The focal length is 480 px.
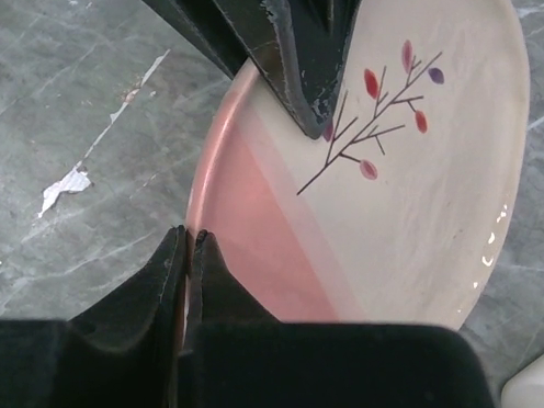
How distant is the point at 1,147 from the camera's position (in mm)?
246

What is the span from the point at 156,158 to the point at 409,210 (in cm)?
13.4

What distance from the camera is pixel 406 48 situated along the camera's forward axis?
19.4 cm

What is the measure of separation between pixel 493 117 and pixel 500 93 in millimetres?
12

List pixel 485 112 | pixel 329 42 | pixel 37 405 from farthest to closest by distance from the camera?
pixel 485 112 → pixel 329 42 → pixel 37 405

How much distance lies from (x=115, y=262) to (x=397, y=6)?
0.192 m

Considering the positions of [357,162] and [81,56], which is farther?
[81,56]

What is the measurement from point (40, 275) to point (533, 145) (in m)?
0.290

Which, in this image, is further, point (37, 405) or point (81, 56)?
point (81, 56)

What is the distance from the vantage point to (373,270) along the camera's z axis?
0.206 metres

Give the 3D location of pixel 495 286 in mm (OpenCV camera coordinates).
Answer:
(128, 47, 296)

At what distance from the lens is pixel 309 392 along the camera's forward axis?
3.2 centimetres

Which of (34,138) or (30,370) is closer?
(30,370)

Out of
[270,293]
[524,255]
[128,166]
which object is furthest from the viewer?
[524,255]

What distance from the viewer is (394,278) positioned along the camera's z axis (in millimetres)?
214

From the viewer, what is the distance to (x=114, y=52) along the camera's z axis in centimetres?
24.8

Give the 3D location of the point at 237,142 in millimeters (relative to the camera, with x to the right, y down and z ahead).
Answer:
(-11, -20, 152)

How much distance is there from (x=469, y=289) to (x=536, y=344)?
0.098 metres

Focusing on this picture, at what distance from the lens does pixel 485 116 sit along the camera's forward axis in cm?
23.1

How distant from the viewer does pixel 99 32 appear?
24.5 cm

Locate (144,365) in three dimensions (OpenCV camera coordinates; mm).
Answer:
(-14, 18, 52)

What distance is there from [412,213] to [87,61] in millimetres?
183

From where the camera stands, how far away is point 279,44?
12.2 centimetres
